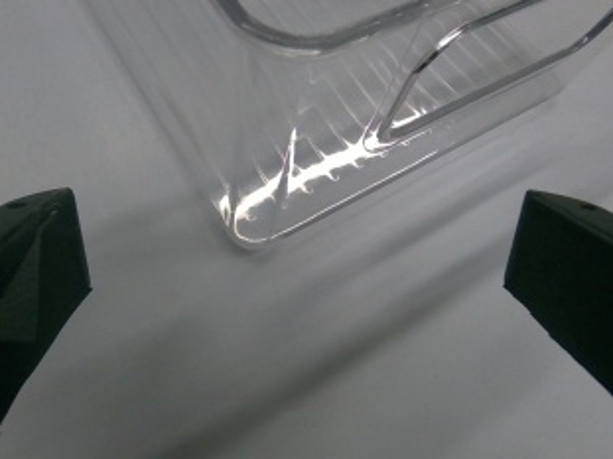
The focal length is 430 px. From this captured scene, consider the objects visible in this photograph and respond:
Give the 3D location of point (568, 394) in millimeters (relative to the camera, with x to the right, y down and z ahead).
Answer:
(75, 48, 128)

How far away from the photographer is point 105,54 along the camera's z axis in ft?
0.482

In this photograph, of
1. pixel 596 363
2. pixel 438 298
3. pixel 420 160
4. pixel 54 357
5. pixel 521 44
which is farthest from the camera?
pixel 521 44

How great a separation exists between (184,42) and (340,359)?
0.124 metres

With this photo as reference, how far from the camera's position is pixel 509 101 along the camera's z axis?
0.175 meters

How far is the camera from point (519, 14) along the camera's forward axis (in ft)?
0.655

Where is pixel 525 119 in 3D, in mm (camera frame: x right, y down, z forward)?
(85, -43, 172)

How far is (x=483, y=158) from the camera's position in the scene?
0.523ft

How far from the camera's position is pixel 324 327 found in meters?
0.122

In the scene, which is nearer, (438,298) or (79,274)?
(79,274)

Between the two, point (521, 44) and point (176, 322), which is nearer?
point (176, 322)

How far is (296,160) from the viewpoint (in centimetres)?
14.3

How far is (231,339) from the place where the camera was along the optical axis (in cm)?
11.5

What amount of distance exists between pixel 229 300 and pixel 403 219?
62mm

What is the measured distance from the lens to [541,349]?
0.132m

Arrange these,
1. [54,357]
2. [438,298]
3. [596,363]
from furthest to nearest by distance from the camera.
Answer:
[438,298] > [54,357] > [596,363]

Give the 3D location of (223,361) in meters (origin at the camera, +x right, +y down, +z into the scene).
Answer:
(-0.022, 0.035, 0.113)

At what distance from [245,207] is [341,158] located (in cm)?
3.9

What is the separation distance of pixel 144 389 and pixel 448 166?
0.121 meters

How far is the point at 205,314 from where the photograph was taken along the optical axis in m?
0.117

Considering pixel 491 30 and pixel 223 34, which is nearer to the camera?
pixel 223 34

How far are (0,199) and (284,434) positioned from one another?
104 mm

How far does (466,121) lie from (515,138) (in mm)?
20
